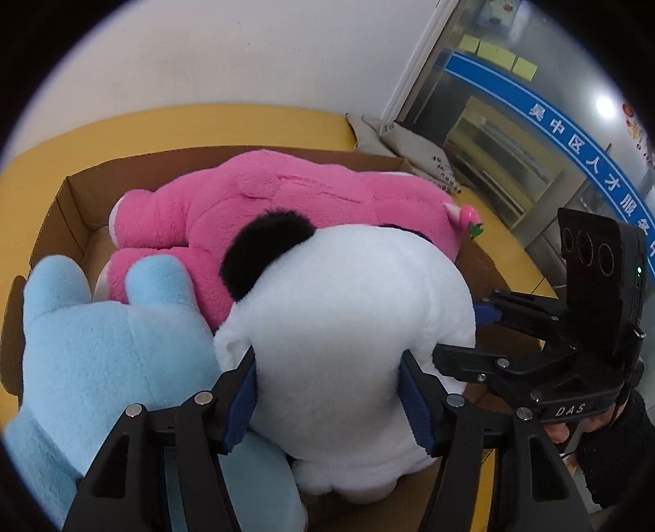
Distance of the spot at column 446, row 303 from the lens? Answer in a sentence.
The spot at column 446, row 303 sits about 119 mm away.

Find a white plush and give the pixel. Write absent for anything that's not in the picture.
column 348, row 327

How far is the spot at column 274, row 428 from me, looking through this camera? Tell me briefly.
Close to 111 mm.

